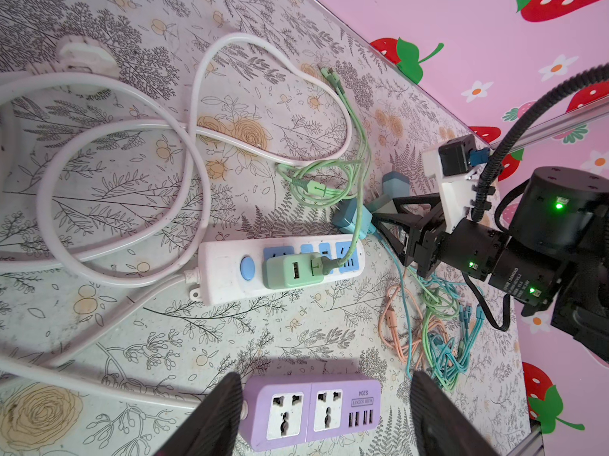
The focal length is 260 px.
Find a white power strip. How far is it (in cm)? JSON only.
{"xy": [230, 260], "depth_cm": 22.2}
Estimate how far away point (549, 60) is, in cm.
50.9
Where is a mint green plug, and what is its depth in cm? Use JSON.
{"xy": [289, 269], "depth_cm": 20.6}
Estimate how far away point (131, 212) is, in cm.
20.9
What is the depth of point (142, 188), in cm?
21.6
